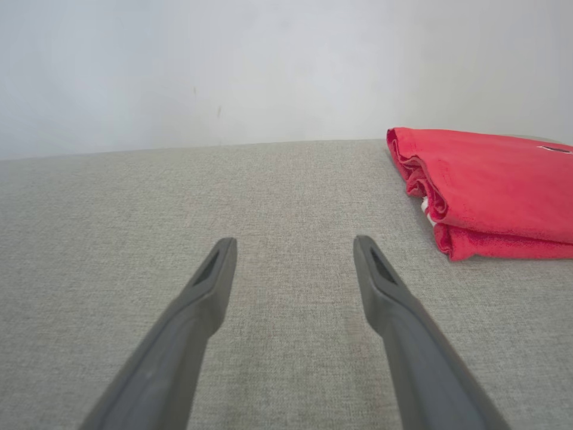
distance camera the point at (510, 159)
23.2 cm, roughly.
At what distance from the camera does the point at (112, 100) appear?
It's 51.6 cm away.
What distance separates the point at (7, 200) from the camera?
Depth: 28.5 cm.
